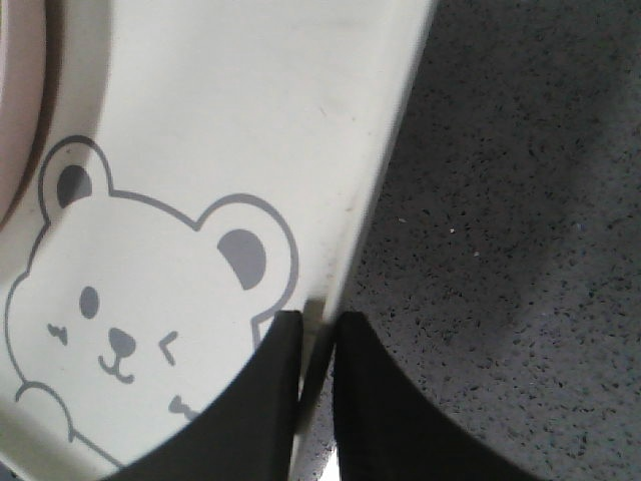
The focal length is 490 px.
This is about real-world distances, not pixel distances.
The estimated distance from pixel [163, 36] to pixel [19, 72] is 4 cm.
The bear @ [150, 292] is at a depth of 15 cm.
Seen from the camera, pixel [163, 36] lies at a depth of 15 cm.
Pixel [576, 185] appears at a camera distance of 23 cm.
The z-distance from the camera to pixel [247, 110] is 14 cm.
